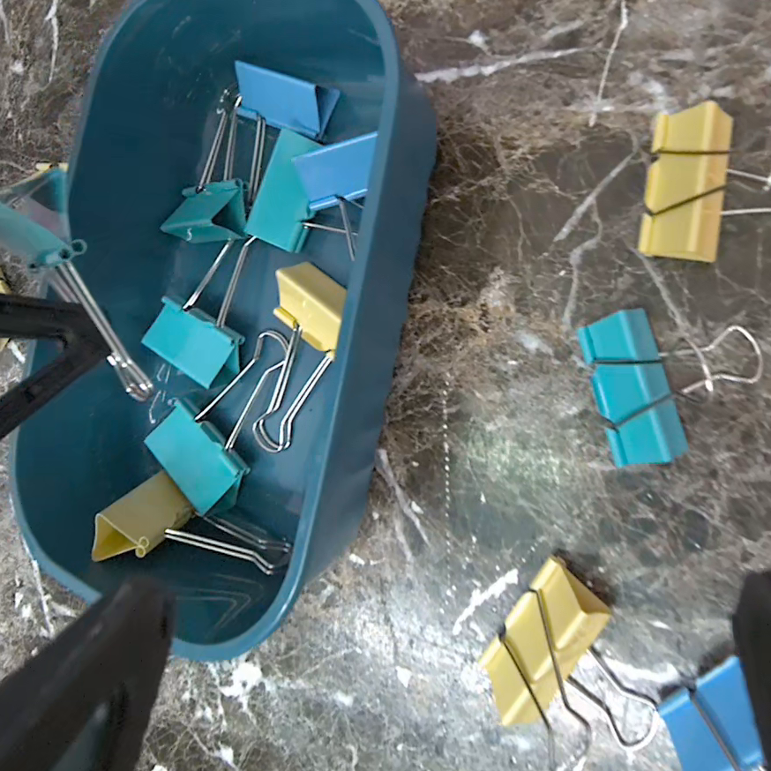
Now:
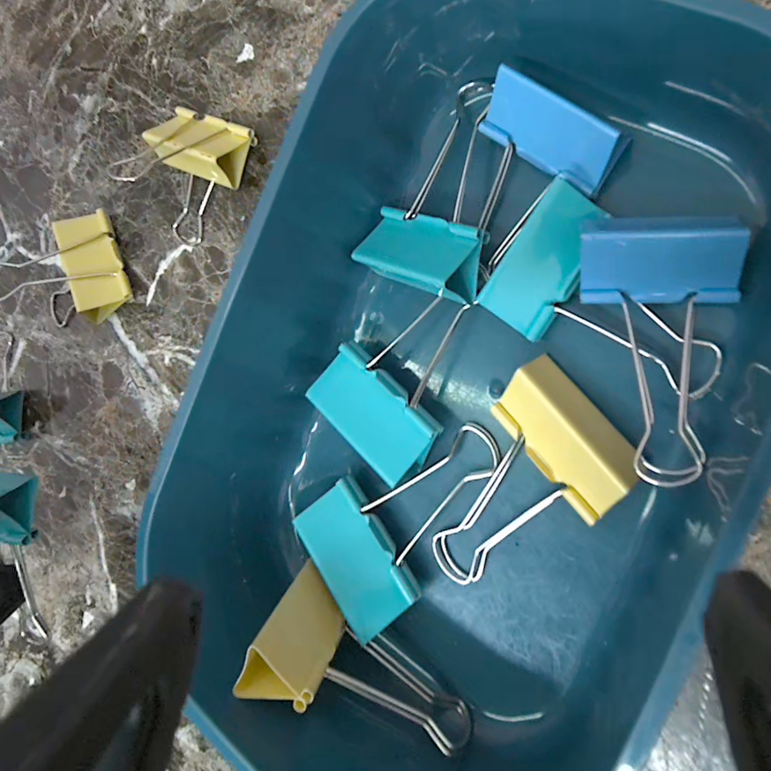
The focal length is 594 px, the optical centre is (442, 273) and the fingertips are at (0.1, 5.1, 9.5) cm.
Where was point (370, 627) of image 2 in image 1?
[208, 501]
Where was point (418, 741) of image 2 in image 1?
[245, 568]
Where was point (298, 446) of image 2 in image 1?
[151, 394]
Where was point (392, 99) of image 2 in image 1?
[167, 106]
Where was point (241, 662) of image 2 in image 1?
[92, 531]
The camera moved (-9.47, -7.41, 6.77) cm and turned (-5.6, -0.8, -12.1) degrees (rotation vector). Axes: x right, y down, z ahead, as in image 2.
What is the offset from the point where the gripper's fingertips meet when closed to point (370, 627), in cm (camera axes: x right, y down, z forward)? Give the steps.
Match in image 1: (208, 501)
Lens distortion: small
Corrected for the turn = (208, 501) rotated by (5.6, 0.8, 12.1) degrees = (189, 385)
Parallax in y = 385 - 627 = -242 px
Pixels from centre = 385 - 273 = 112 px
Depth = (focal length * move down - pixels from centre * move ahead) / parallax = (594 * (-7.41) - 112 * 6.77) / (-242) = (-4401.54 - 758.24) / (-242) = -5159.78 / (-242) = 21.3 cm
Right of the camera ~ -2.6 cm
Down from the camera ~ 11.9 cm
From the fingertips = (right, down, depth) - fingertips = (-2.6, 11.9, 21.3) - (0.1, 5.1, 9.5) = (-2.7, 6.8, 11.8) cm
Between the fingers? no
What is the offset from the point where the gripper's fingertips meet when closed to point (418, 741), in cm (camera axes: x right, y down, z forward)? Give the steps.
Match in image 1: (245, 568)
Lens distortion: small
Corrected for the turn = (245, 568) rotated by (5.6, 0.8, 12.1) degrees = (213, 454)
Parallax in y = 454 - 741 = -287 px
Pixels from centre = 454 - 273 = 181 px
Depth = (focal length * move down - pixels from centre * move ahead) / parallax = (594 * (-7.41) - 181 * 6.77) / (-287) = (-4401.54 - 1225.37) / (-287) = -5626.91 / (-287) = 19.6 cm
Right of the camera ~ -0.8 cm
Down from the camera ~ 14.4 cm
From the fingertips = (right, down, depth) - fingertips = (-0.8, 14.4, 19.6) - (0.1, 5.1, 9.5) = (-0.9, 9.3, 10.1) cm
Between the fingers? no
